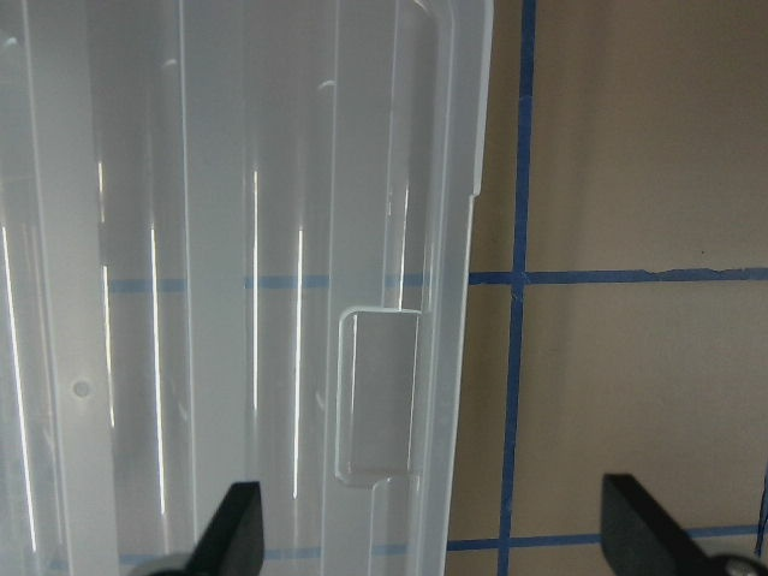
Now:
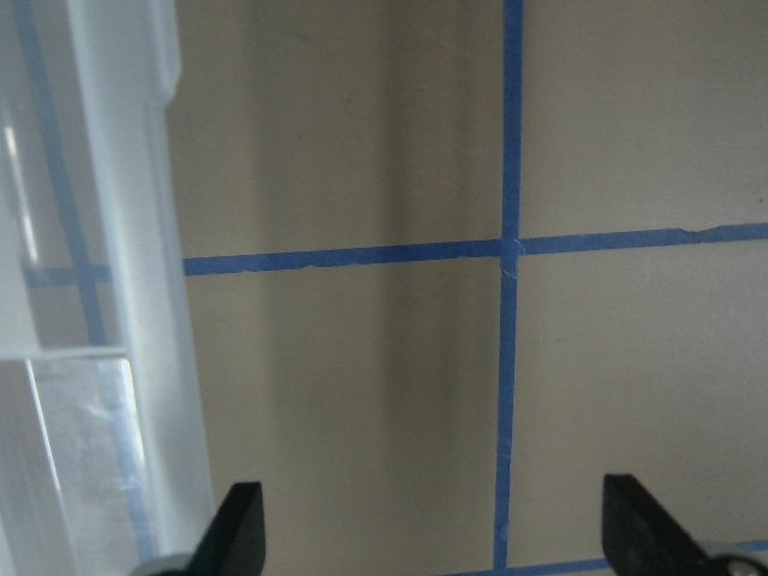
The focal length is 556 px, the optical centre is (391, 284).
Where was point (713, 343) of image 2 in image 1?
[671, 358]
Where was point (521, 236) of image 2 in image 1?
[526, 270]
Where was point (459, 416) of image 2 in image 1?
[477, 406]
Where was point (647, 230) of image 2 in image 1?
[619, 270]
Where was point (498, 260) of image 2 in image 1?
[509, 287]
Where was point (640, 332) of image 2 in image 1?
[615, 347]
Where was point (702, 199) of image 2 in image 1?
[659, 249]
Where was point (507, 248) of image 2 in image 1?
[516, 278]
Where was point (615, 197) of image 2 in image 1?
[595, 245]
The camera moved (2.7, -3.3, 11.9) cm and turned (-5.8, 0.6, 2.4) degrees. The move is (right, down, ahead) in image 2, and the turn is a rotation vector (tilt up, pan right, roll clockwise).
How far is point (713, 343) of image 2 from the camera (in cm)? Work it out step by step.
In image 1: (671, 358)
Lens distortion: small
With the camera's turn undone = (671, 358) rotated by (5.8, -0.6, -2.4) degrees = (663, 290)
Shift in y = 290 - 343 = -53 px
Pixels from centre = 290 - 284 = 6 px
Depth = (focal length * move down - pixels from centre * move ahead) / shift = (556 * (-3.3) - 6 * 11.9) / (-53) = (-1834.8 - 71.4) / (-53) = -1906.2 / (-53) = 36.0 cm
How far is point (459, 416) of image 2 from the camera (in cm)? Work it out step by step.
In image 1: (477, 406)
Lens distortion: small
With the camera's turn undone = (477, 406) rotated by (5.8, -0.6, -2.4) degrees = (473, 344)
Shift in y = 344 - 416 = -72 px
Pixels from centre = 344 - 284 = 60 px
Depth = (focal length * move down - pixels from centre * move ahead) / shift = (556 * (-3.3) - 60 * 11.9) / (-72) = (-1834.8 - 714) / (-72) = -2548.8 / (-72) = 35.4 cm
